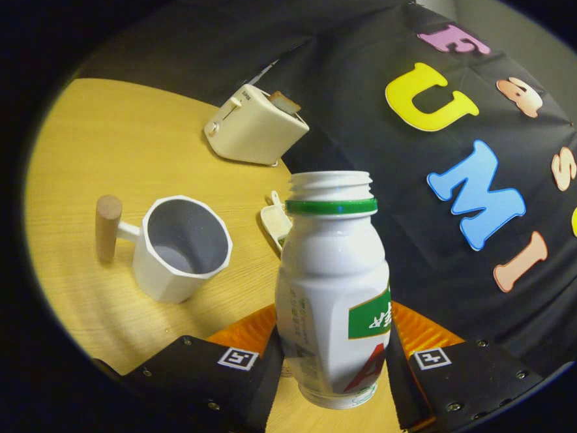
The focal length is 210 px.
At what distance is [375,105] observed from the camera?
2.043 ft

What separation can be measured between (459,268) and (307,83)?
1022 millimetres

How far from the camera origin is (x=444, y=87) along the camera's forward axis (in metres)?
0.482

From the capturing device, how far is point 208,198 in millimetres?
358

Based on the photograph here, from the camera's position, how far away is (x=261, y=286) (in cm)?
30.3

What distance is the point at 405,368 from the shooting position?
0.057m

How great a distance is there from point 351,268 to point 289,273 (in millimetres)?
27

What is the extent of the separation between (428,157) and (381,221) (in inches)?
11.81

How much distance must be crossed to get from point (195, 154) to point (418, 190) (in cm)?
65.2

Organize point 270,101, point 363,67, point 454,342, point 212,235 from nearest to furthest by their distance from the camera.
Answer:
point 454,342
point 212,235
point 270,101
point 363,67

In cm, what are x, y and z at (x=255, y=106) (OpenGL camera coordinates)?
(-8.0, 25.5, -38.4)

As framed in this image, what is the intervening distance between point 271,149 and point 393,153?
15.94 inches

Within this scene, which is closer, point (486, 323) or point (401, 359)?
point (401, 359)

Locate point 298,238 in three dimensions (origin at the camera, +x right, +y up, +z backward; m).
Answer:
(0.004, -0.010, -0.088)

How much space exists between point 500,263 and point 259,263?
0.798 metres

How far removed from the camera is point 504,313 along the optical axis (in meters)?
0.427

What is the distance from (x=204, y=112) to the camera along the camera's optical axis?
0.584 metres

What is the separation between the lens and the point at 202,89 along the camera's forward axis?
25.49 inches

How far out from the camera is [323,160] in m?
0.743

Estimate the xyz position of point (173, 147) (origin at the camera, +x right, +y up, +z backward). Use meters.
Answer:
(-0.247, 0.159, -0.377)

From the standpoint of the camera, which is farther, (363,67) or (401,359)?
(363,67)

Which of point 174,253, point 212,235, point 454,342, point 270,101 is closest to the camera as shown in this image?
point 454,342

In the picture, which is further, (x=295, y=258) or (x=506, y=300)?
(x=506, y=300)
